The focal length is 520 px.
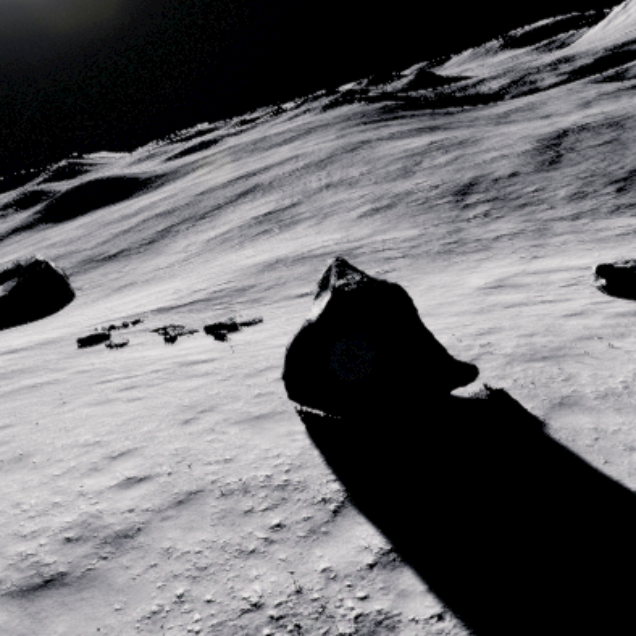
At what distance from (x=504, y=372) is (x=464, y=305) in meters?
7.12

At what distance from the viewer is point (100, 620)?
18.0 ft

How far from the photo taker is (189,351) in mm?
15643

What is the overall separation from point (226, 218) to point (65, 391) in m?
54.5

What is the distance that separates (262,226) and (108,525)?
1899 inches

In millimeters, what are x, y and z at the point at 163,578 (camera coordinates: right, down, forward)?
(-1710, 2793, 5926)

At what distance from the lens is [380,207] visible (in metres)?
45.1

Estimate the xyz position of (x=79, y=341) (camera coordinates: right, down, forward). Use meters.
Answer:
(-9.42, 0.86, 19.88)

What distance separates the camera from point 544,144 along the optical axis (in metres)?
51.2

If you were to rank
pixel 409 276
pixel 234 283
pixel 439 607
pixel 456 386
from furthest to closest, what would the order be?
pixel 234 283 > pixel 409 276 > pixel 456 386 > pixel 439 607

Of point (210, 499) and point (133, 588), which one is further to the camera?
point (210, 499)

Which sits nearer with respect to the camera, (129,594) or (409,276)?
(129,594)

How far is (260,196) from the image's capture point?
71.5 meters

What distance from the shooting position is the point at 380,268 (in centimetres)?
2609

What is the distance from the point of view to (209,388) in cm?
1144

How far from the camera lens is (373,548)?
236 inches

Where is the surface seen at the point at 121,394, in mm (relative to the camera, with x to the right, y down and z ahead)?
(-4565, 1719, 11908)

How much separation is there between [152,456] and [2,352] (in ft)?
54.1

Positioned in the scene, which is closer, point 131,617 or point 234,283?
point 131,617

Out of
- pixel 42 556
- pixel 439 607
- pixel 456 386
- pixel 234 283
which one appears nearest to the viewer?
pixel 439 607

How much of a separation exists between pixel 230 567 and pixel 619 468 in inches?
186

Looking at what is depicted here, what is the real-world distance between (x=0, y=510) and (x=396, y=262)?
21.8m

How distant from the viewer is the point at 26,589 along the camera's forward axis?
5994 mm
